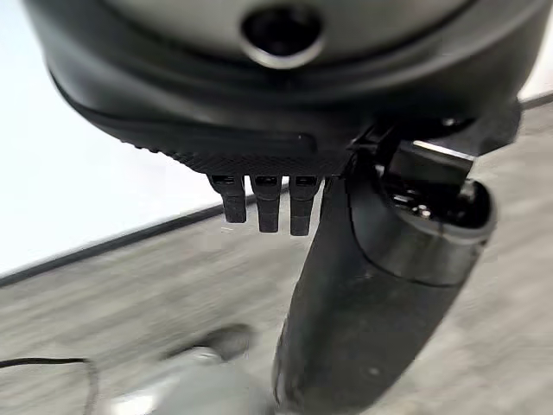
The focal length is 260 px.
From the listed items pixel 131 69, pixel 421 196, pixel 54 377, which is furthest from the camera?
pixel 54 377

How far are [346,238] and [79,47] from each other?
0.073 metres

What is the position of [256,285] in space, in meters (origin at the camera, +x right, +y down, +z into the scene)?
(-0.074, 0.155, 0.594)

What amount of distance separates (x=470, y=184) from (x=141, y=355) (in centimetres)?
66.4

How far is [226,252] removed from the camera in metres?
0.603

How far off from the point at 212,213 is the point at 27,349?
18.53 inches

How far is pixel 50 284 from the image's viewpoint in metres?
0.560

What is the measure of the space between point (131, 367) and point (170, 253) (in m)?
0.240

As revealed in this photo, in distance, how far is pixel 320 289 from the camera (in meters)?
0.092

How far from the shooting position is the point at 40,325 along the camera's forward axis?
1.784 ft

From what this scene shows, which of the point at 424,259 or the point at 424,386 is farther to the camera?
the point at 424,386

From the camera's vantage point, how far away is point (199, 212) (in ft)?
1.984

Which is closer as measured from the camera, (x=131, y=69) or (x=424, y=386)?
(x=131, y=69)

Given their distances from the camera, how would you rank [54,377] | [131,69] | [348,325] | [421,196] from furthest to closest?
[54,377] → [348,325] → [421,196] → [131,69]

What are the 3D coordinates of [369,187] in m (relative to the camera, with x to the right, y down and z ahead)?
(0.022, -0.008, 0.070)

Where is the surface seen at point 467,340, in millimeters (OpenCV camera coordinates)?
(427, 294, 625)

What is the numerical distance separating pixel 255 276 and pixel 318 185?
511 mm

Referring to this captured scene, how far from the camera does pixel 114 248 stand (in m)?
0.581

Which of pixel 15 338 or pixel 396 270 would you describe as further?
pixel 15 338

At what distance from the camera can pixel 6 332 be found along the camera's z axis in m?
0.533

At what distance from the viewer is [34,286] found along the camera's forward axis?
557 mm

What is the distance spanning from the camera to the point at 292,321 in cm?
11.4

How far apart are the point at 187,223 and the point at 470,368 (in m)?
0.745
